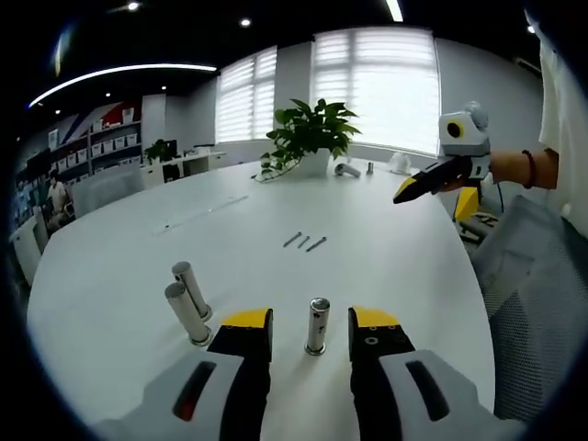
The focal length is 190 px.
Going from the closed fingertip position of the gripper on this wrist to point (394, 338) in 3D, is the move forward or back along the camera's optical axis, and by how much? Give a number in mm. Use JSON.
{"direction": "back", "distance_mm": 42}

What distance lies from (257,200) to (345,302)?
0.395 m

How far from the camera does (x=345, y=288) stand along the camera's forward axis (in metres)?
0.225

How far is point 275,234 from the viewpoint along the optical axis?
346 mm

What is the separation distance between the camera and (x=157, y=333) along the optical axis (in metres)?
0.133

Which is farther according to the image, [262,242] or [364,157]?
[364,157]

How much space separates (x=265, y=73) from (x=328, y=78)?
125.6 cm

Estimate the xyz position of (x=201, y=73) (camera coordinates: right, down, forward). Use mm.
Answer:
(-2471, -3532, 3032)

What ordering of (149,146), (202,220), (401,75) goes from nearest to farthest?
(202,220)
(401,75)
(149,146)

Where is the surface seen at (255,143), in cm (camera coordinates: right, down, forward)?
(-87.3, -137.9, 306.2)

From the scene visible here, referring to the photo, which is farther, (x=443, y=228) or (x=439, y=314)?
(x=443, y=228)

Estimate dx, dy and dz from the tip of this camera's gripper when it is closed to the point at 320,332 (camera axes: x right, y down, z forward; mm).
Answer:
(7, 22, 14)

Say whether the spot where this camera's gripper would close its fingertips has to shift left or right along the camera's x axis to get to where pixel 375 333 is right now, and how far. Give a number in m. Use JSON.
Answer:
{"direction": "right", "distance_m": 0.031}

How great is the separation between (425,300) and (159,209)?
0.643 metres

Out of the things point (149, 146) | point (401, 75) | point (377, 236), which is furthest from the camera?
point (149, 146)

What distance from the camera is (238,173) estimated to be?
91.1 centimetres

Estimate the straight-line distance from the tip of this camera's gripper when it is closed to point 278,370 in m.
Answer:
0.069

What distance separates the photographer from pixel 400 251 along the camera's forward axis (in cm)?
30.3

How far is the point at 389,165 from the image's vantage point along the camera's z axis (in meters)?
1.304

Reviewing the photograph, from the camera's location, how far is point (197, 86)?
11.153ft

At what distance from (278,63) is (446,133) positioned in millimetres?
3231

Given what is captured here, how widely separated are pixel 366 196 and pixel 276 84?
2863 mm

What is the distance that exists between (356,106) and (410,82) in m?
0.792

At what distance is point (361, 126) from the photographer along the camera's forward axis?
215.2 cm

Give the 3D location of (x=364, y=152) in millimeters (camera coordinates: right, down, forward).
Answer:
(724, -907, 2259)

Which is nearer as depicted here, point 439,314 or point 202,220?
point 439,314

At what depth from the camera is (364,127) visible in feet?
7.019
